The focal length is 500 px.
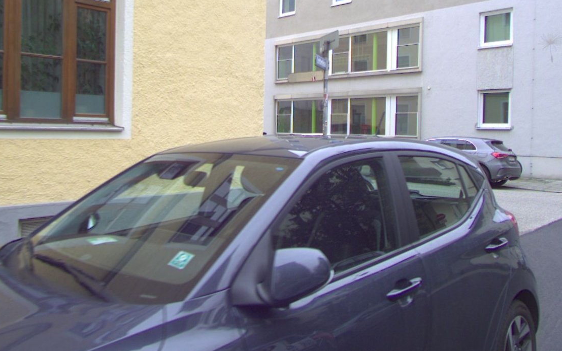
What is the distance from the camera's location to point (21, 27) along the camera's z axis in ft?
17.5

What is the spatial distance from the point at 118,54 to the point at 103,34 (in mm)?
333

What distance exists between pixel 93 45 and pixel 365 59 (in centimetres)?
2028

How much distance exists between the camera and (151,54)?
5.85 m

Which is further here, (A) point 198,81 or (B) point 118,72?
(A) point 198,81

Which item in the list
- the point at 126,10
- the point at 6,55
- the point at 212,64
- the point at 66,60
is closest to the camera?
the point at 6,55

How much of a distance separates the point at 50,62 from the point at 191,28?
179cm

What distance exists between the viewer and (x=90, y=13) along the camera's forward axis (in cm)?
552

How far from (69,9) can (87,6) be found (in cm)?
21

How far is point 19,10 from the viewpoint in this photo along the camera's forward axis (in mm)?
5075

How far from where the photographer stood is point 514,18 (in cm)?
1838

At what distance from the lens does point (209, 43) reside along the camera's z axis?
21.4 ft

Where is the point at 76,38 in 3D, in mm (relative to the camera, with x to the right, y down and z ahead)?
(-2381, -1527, 5533)

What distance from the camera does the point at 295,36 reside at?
983 inches

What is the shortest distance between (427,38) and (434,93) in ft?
6.96

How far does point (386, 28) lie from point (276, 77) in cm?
648

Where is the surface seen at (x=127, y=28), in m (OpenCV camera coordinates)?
(-1.79, -1.64, 5.58)

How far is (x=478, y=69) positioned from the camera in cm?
1927

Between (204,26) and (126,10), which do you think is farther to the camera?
(204,26)

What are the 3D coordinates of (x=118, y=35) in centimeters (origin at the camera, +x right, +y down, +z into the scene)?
(-193, -159, 567)

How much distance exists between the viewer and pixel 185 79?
247 inches

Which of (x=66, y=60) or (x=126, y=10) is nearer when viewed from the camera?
(x=66, y=60)

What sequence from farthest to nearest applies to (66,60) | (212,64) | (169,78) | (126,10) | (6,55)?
(212,64) → (169,78) → (126,10) → (66,60) → (6,55)
